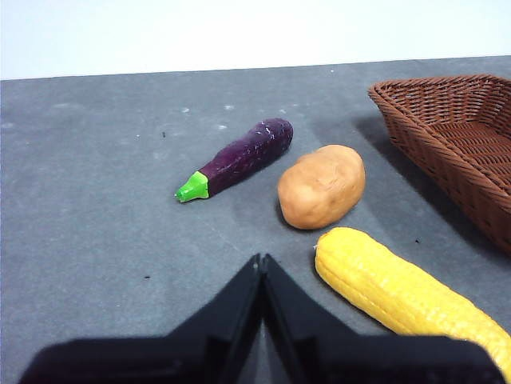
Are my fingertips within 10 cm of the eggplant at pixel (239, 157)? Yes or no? No
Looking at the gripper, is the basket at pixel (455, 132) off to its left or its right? right
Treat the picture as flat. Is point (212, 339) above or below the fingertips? Below
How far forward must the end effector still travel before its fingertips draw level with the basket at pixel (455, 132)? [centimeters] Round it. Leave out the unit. 34
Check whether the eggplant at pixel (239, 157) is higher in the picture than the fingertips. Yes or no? Yes
